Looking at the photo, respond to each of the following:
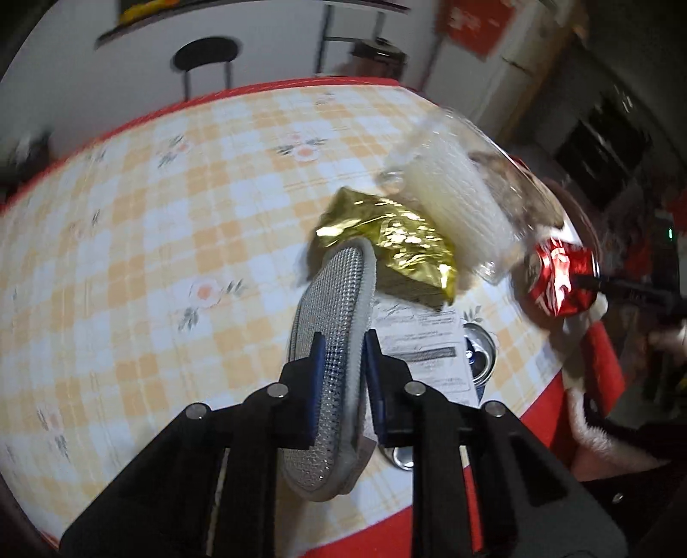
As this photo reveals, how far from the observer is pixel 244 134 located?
30.8 cm

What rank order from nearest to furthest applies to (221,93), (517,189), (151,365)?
(151,365)
(517,189)
(221,93)

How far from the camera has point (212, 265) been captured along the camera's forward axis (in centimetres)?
21.6

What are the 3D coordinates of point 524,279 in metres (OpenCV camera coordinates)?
(0.224, 0.005, 0.272)

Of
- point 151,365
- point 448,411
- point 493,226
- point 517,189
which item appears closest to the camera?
point 448,411

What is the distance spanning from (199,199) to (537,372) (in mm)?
414

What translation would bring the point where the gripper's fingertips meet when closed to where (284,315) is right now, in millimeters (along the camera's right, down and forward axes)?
(-47, -3, 77)

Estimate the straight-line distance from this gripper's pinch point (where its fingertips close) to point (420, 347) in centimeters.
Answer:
7.4

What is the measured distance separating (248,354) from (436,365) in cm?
13.9

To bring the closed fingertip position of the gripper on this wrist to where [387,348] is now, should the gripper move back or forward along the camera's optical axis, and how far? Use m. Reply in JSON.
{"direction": "forward", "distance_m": 0.049}

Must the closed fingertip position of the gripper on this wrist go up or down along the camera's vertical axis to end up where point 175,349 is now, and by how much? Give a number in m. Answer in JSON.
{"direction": "down", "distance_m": 0.025}

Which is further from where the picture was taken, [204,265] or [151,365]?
[204,265]

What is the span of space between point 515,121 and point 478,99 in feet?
1.715

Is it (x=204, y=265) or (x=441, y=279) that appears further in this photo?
(x=204, y=265)

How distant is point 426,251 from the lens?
7.88 inches

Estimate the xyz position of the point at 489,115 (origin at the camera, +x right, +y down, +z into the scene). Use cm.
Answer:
(92.4, -101.0, 126.0)

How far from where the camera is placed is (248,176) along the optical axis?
10.67 inches

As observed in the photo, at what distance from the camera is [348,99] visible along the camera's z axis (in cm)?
39.9

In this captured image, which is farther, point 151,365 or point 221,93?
point 221,93

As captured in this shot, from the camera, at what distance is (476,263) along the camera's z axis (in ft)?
0.771

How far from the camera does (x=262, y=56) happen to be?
895 mm

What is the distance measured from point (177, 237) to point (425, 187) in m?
0.251

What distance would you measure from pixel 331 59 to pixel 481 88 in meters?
0.879

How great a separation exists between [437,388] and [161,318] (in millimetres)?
222

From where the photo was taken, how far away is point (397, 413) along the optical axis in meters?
0.068

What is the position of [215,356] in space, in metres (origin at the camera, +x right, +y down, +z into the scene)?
(-0.099, 0.063, 0.181)

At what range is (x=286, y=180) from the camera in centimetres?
27.6
